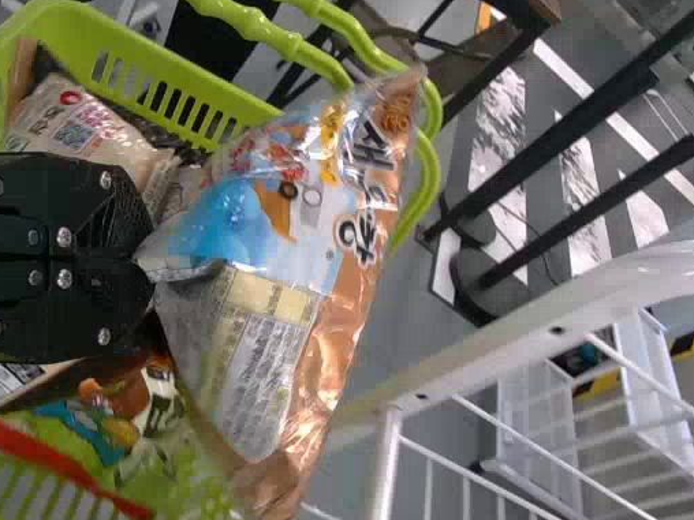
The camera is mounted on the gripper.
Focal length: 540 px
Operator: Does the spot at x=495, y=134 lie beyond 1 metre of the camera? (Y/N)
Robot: Y
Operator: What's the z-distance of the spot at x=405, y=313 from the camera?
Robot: It's about 1.78 metres away.
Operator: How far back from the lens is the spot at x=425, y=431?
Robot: It's roughly 1.63 metres from the lens.
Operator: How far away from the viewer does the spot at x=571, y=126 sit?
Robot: Looks like 1.70 metres.
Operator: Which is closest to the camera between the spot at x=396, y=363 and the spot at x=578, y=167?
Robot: The spot at x=396, y=363 is nearer.
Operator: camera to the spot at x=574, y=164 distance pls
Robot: I'd say 3.59 metres.
